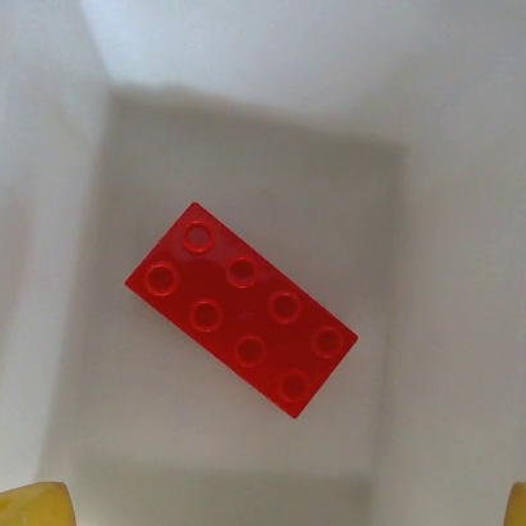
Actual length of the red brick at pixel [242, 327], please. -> 2.4 in
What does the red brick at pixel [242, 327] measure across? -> 1.2 in
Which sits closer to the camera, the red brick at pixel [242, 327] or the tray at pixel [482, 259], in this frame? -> the tray
